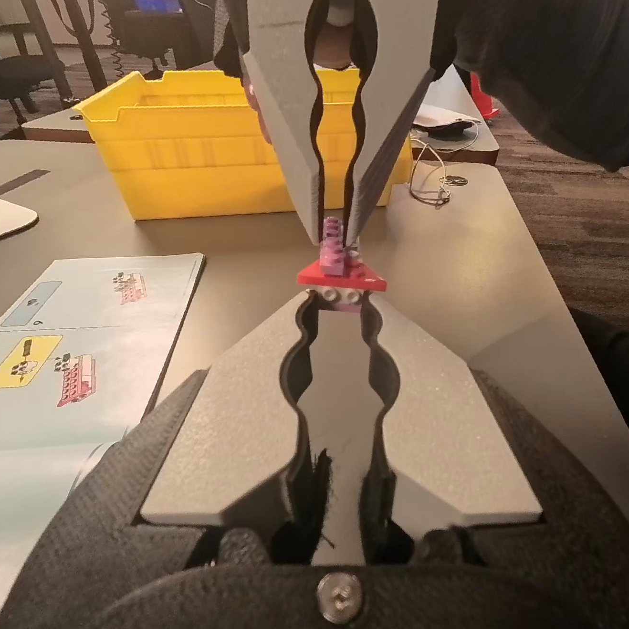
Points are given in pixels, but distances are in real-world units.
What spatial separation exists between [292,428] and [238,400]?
0.015m

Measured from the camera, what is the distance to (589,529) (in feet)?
0.186

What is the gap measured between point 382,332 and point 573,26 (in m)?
0.240

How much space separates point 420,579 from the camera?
0.049m

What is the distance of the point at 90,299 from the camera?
0.301 m

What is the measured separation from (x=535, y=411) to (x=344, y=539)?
0.127 metres

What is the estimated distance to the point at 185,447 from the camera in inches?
3.00

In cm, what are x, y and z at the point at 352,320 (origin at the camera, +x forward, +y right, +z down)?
(27.1, 2.8, 0.5)

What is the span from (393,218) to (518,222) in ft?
0.423

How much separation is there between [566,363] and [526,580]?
0.220 m

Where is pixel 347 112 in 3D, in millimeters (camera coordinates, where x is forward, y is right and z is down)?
(351, 31, -179)

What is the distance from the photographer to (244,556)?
0.186ft

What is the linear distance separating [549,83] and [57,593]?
0.320 meters

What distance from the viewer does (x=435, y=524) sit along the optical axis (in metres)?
0.064

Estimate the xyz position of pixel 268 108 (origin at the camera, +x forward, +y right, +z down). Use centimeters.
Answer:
(13.4, -1.4, -6.9)

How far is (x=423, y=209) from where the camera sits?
1.368 ft

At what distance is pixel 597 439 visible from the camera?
7.32 inches

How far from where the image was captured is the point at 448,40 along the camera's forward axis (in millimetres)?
128
